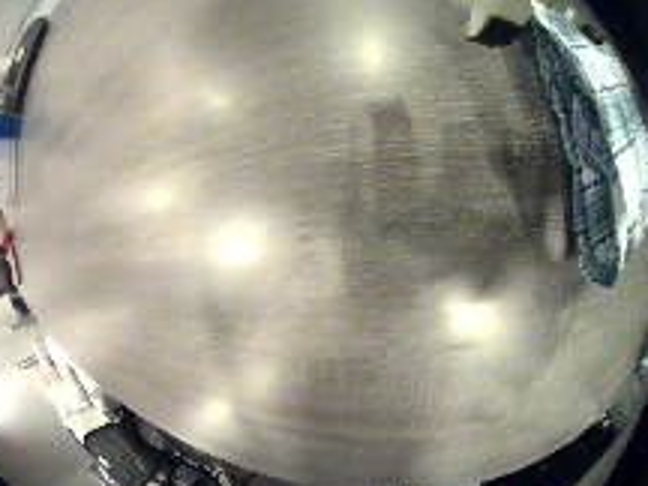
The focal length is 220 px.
**the depth at the spot at 418,145? I need it in inches. Leave out the unit.**
3.8

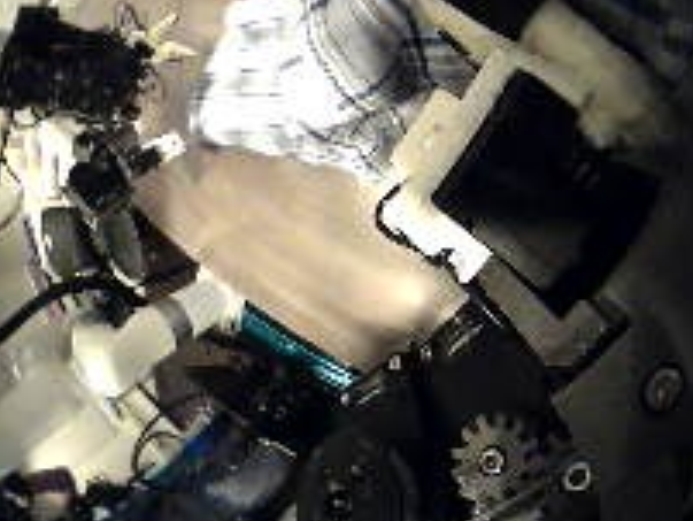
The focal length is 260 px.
**the depth at the spot at 367,288? I need it in inches. Leave out the unit.**
12.1

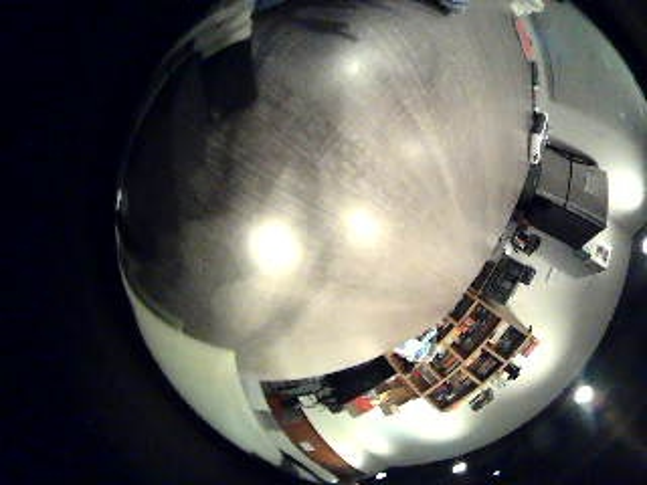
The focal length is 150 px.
**the depth at the spot at 322,227? I need it in inches. Leave out the unit.**
3.0

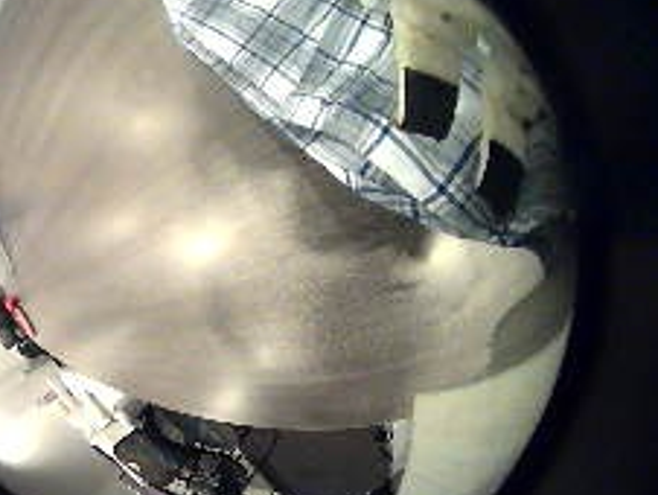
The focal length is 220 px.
**the depth at the spot at 71,205? I need it in inches. Leave out the unit.**
5.3

